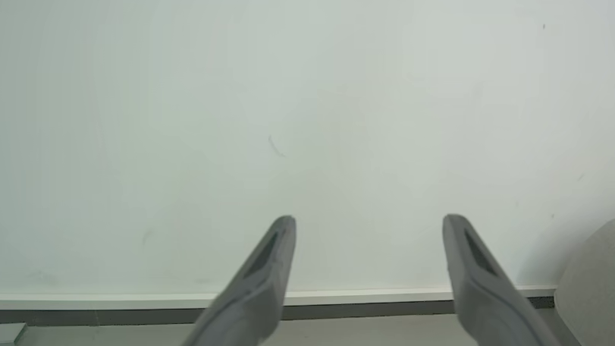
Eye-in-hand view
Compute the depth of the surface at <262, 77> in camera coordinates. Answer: 20.8 in.
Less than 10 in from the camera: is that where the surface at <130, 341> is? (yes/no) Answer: No.
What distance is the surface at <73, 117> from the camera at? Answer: 21.0 in.
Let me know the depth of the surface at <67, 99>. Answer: 20.7 in.
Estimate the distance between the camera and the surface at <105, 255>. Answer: 24.0 in.
